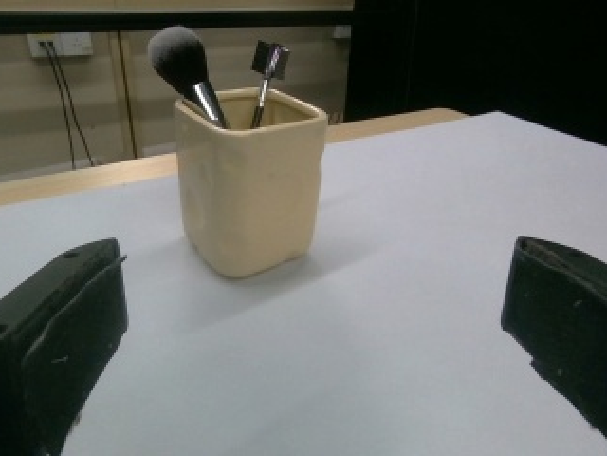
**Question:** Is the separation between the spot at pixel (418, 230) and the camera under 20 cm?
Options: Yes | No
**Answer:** No

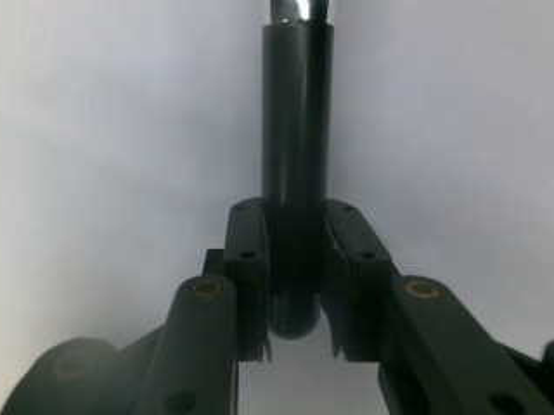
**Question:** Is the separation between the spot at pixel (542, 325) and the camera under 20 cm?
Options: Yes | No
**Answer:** Yes

